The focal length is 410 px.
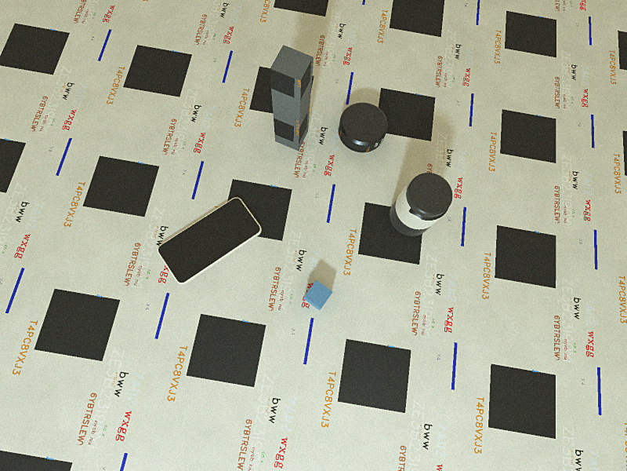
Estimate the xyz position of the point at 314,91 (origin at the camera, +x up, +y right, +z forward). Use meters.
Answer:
(0.270, 0.002, 0.772)

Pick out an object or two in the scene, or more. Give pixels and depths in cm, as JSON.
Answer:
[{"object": "box", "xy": [291, 96], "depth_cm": 58.7}, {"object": "can", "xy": [362, 127], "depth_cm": 71.8}, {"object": "phone", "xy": [208, 240], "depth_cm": 67.7}, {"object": "cube", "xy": [317, 295], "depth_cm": 63.8}]

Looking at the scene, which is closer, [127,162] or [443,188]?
[443,188]

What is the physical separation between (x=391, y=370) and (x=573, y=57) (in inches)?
28.18

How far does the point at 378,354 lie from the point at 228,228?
0.317m

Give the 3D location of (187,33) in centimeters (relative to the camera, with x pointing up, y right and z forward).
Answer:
(38.8, -24.2, 79.2)

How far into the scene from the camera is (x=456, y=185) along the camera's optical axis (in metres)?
0.736

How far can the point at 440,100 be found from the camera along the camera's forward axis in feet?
2.566

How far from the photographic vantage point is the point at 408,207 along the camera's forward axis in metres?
0.617

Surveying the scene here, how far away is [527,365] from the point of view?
658mm

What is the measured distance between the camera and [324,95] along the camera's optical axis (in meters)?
0.771

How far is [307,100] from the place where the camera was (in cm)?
63.4

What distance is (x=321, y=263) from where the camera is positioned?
2.248ft

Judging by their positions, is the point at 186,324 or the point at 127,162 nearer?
the point at 186,324

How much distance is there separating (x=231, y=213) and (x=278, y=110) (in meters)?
0.186

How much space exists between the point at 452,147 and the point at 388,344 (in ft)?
1.225

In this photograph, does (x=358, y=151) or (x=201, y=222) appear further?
(x=358, y=151)

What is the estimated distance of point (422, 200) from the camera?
60.3 centimetres
